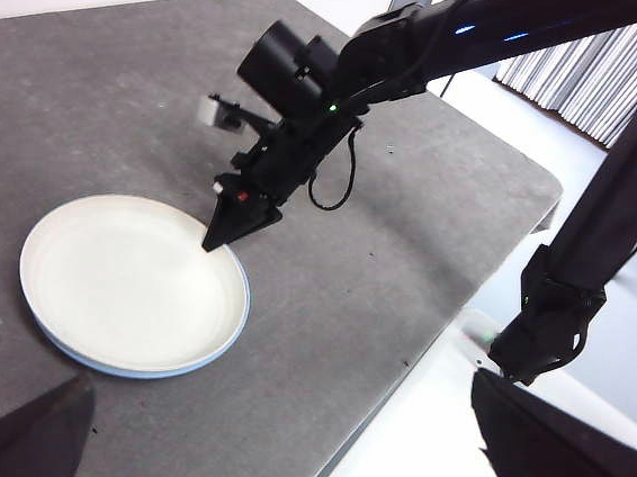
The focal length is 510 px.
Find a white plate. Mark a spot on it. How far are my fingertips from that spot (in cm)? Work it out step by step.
Where the fingertips would meet: pixel (289, 385), depth ≈ 12.3 cm
White plate: pixel (125, 290), depth ≈ 50.1 cm
Ahead = object depth − fingertip depth = 50.1 − 12.3 = 37.8 cm
Right of the fingertips ≈ -15.8 cm
Down from the fingertips ≈ -0.2 cm
Distance = √(ahead² + right² + down²) = √(37.8² + (-15.8)² + (-0.2)²) = 41.0 cm
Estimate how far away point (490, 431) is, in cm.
11.1
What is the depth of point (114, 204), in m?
0.55
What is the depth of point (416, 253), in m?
0.69
